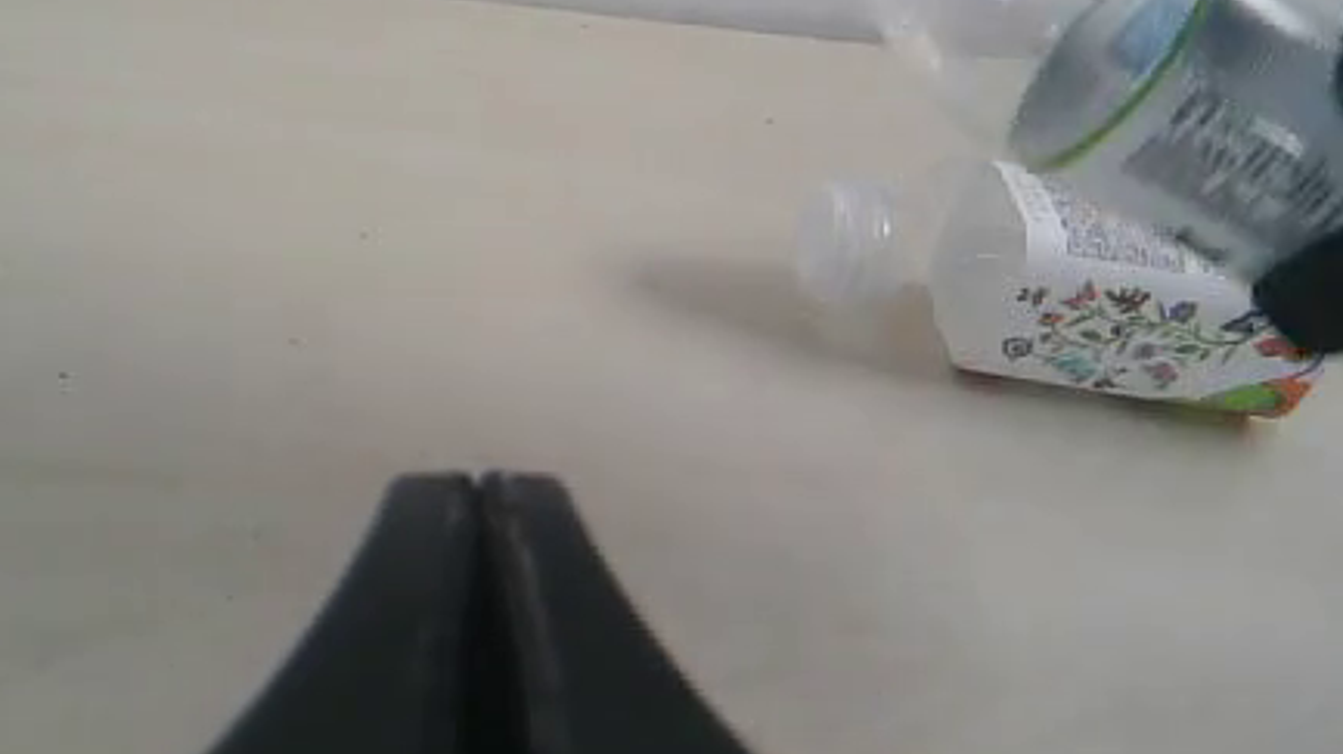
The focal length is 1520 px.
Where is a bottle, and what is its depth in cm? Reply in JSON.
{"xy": [1049, 293], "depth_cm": 48.1}
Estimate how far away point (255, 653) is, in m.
0.370
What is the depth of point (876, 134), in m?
0.638
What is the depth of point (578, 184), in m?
0.562
